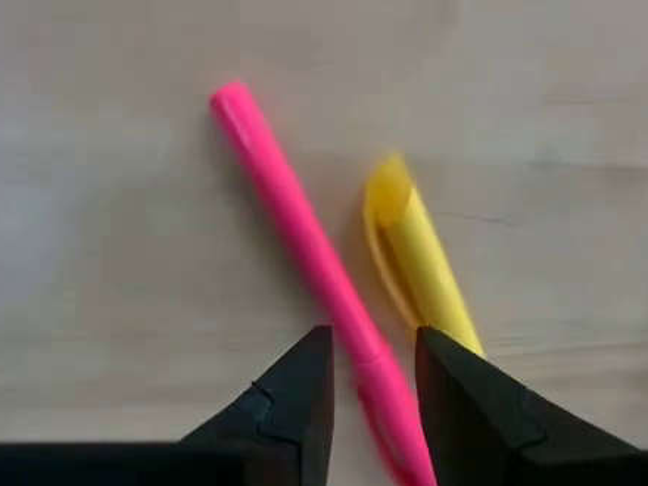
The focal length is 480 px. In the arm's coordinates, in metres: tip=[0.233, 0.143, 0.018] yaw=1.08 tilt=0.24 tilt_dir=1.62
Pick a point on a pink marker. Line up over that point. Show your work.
Pink marker: at (305, 256)
Spot straight below the gripper: (359, 323)
Offset right in the picture ≈ -0.013 m
Offset up in the picture ≈ 0.019 m
Picture right, in the arm's axes = (cos(yaw), sin(yaw)) = (cos(1.08), sin(1.08)) = (0.471, 0.882)
Picture up, in the arm's axes = (-sin(yaw), cos(yaw)) = (-0.882, 0.471)
Move = offset right × picture right + offset up × picture up = -0.013 × (0.471, 0.882) + 0.019 × (-0.882, 0.471) = (-0.023, -0.003) m
Goal = tip + move = (0.233, 0.143) + (-0.023, -0.003) = (0.210, 0.140) m
Length of the move = √((-0.023)² + (-0.003)²) = 0.023 m
Lined up before the move (within 0.02 m)? 0.023 ≥ 0.02, so no
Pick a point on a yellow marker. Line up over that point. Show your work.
Yellow marker: at (420, 265)
Spot straight below the gripper: (359, 323)
Offset right in the picture ≈ 0.015 m
Offset up in the picture ≈ 0.016 m
Picture right, in the arm's axes = (cos(yaw), sin(yaw)) = (cos(1.08), sin(1.08)) = (0.471, 0.882)
Picture up, in the arm's axes = (-sin(yaw), cos(yaw)) = (-0.882, 0.471)
Move = offset right × picture right + offset up × picture up = 0.015 × (0.471, 0.882) + 0.016 × (-0.882, 0.471) = (-0.007, 0.021) m
Goal = tip + move = (0.233, 0.143) + (-0.007, 0.021) = (0.226, 0.164) m
Length of the move = √((-0.007)² + 0.021²) = 0.022 m
Lined up before the move (within 0.02 m)? 0.022 ≥ 0.02, so no
